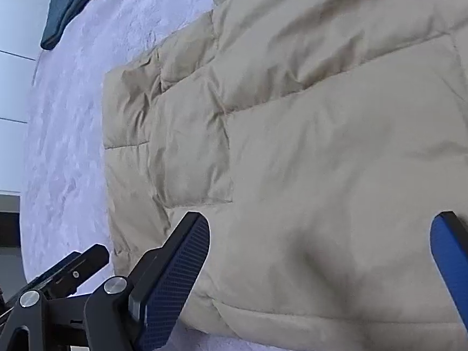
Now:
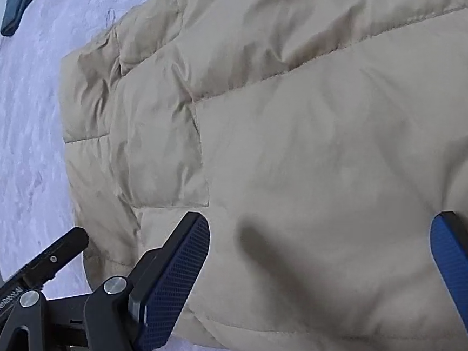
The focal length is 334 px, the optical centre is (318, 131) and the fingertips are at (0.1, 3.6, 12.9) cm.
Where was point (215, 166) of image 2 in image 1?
[239, 168]
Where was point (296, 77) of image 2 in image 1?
[308, 94]
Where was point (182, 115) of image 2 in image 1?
[215, 125]
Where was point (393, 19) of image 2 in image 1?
[385, 46]
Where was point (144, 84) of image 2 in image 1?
[182, 99]
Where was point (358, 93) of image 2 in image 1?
[354, 107]
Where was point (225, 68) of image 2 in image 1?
[252, 86]
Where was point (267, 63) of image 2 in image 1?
[286, 83]
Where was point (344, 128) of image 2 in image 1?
[341, 136]
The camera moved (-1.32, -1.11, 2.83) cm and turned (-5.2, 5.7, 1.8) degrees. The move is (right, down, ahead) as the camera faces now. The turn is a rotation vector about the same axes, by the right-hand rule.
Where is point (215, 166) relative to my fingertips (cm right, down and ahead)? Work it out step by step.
Same point in image 1: (239, 168)
Lens distortion: small
Without the rotation = (239, 168) rotated by (5.2, -5.7, -1.8) degrees = (204, 141)
Shift in y = 141 - 166 = -25 px
Pixels from centre = 141 - 131 = 10 px
Depth = (focal length * move down - pixels from centre * move ahead) / shift = (334 * (-1.11) - 10 * 2.83) / (-25) = (-370.74 - 28.3) / (-25) = -399.04 / (-25) = 16.0 cm
Right of the camera ≈ -5.1 cm
Down from the camera ≈ 1.8 cm
Offset = (right, down, depth) - fingertips = (-5.1, 1.8, 16.0) - (0.1, 3.6, 12.9) = (-5.2, -1.8, 3.1) cm
Is that point where the fingertips would close? no
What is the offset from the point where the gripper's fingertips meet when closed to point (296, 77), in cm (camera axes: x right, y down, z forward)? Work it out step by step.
Same point in image 1: (308, 94)
Lens distortion: small
Without the rotation = (308, 94) rotated by (5.2, -5.7, -1.8) degrees = (272, 63)
Shift in x = 272 - 296 = -24 px
Pixels from centre = 272 - 318 = -46 px
Depth = (focal length * move right - pixels from centre * move ahead) / shift = (334 * (-1.32) - (-46) * 2.83) / (-24) = (-440.88 - (-130.18)) / (-24) = -310.7 / (-24) = 12.9 cm
Right of the camera = (x - centre x) * depth / focal length = (296 - 318) * 12.9 / 334 = -0.8 cm
Down from the camera = (y - centre y) * depth / focal length = (77 - 131) * 12.9 / 334 = -2.1 cm
Offset = (right, down, depth) - fingertips = (-0.8, -2.1, 12.9) - (0.1, 3.6, 12.9) = (-0.9, -5.7, 0.0) cm
Is that point where the fingertips would close? no
